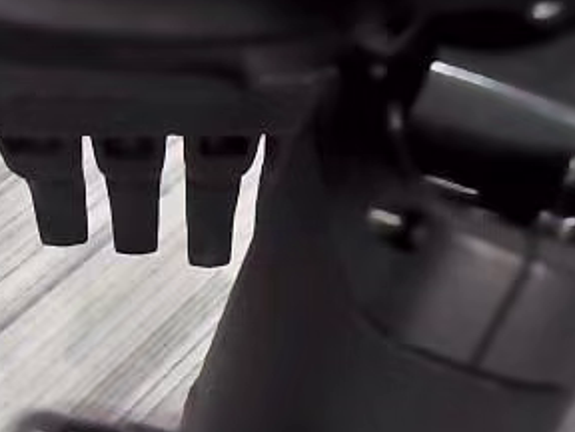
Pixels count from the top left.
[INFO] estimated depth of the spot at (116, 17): 4.8 cm
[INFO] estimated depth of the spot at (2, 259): 56.8 cm
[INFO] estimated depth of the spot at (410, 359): 5.9 cm
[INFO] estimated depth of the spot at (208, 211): 18.1 cm
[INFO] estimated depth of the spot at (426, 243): 5.4 cm
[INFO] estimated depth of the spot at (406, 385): 6.0 cm
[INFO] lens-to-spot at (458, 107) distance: 5.0 cm
